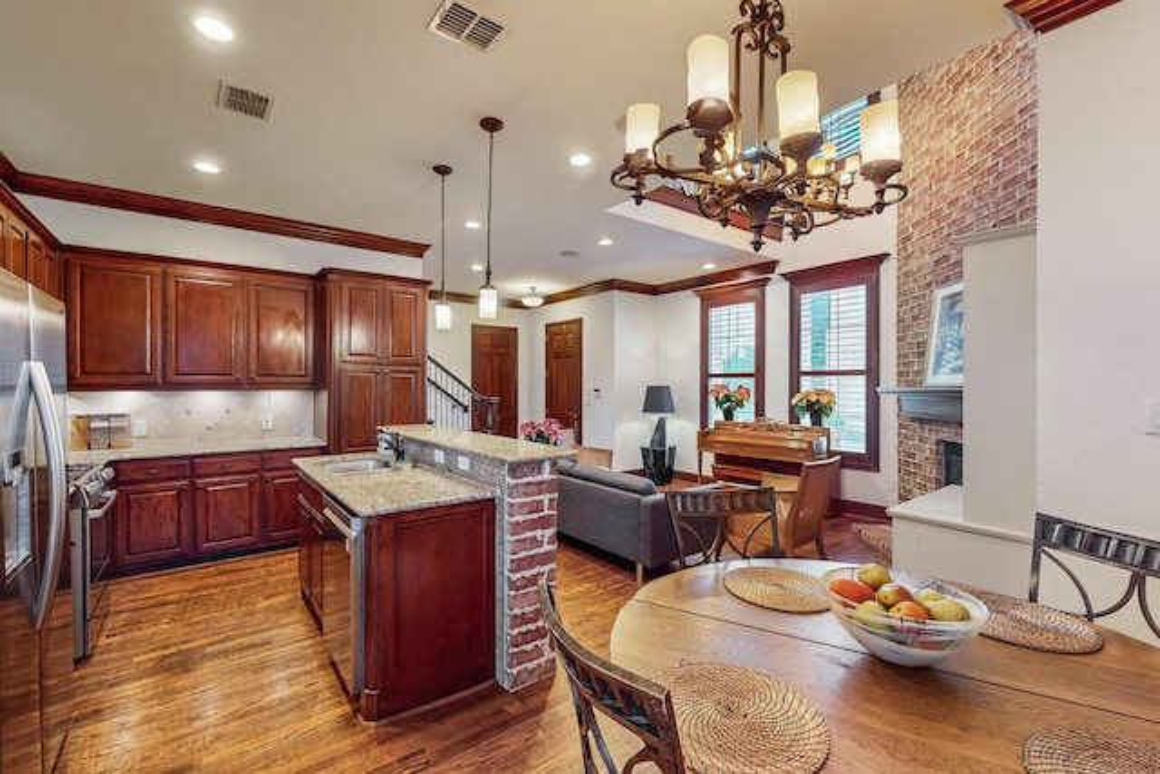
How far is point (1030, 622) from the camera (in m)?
1.346
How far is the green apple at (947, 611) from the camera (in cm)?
110.1
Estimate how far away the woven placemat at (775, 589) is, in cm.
159.1
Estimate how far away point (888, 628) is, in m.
1.094
